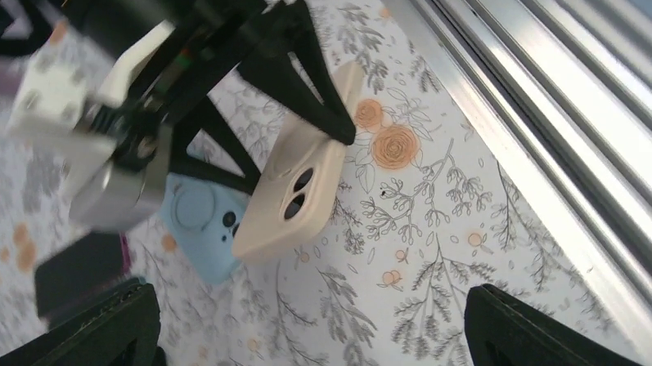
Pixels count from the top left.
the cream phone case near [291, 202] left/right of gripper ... Left
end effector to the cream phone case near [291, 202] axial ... 88 millimetres
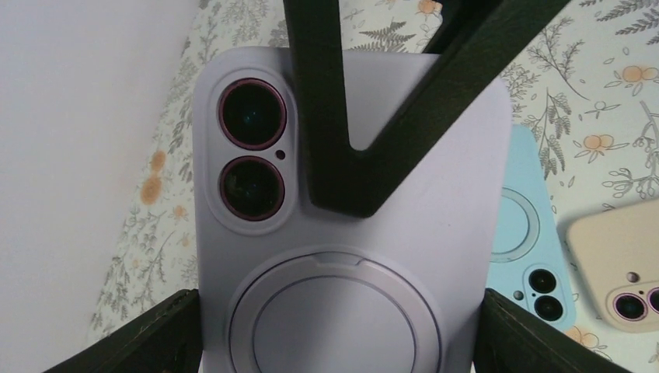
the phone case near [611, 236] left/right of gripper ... Right
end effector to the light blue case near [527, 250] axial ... 127 millimetres
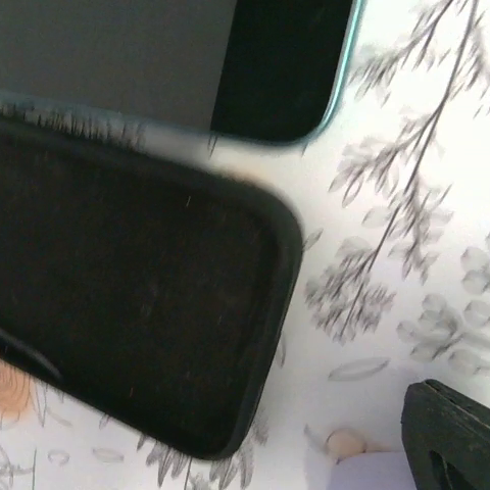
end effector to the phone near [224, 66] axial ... 27 millimetres
